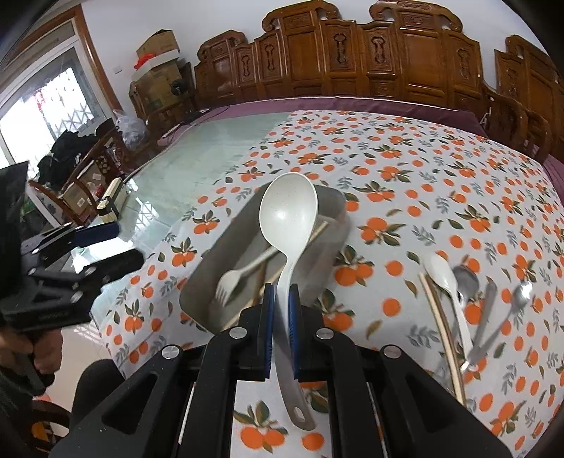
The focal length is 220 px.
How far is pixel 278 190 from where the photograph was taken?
0.170 meters

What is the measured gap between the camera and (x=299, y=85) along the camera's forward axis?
1.111 metres

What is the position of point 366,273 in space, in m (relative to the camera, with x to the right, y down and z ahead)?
(0.098, 0.041, 0.233)

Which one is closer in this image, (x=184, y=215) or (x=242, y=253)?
(x=242, y=253)

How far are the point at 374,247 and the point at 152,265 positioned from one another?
13.88 inches

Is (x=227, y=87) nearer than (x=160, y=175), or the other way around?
(x=160, y=175)

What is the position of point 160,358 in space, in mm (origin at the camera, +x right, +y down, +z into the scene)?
(-43, 43, 60)

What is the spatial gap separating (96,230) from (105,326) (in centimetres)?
22.4

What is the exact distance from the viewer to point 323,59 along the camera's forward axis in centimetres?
93.5

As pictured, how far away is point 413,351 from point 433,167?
0.323m

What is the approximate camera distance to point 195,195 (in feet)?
1.455

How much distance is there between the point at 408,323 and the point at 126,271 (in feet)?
0.859

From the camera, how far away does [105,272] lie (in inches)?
4.61

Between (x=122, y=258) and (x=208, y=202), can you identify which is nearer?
(x=122, y=258)

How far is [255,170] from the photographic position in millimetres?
433

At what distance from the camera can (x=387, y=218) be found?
274 millimetres

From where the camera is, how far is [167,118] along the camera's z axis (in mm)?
1430

